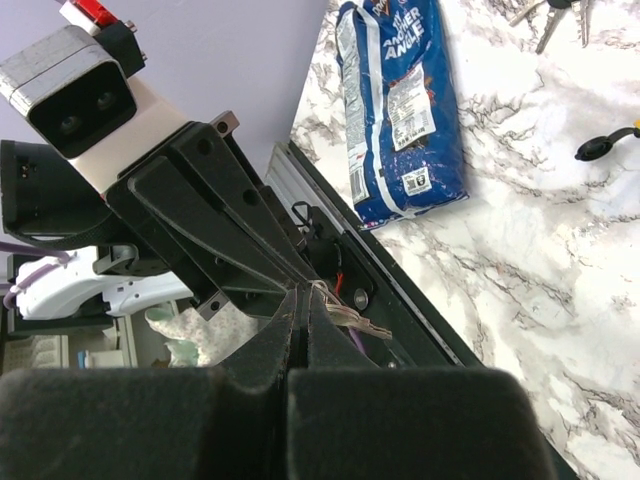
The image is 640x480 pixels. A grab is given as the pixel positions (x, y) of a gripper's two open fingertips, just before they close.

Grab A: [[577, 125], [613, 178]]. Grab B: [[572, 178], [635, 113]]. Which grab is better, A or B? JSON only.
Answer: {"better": "A", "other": "slips"}

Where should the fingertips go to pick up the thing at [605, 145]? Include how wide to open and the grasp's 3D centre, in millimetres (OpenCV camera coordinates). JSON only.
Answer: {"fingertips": [[587, 130], [607, 170]], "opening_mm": 36, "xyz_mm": [216, -72, 306]}

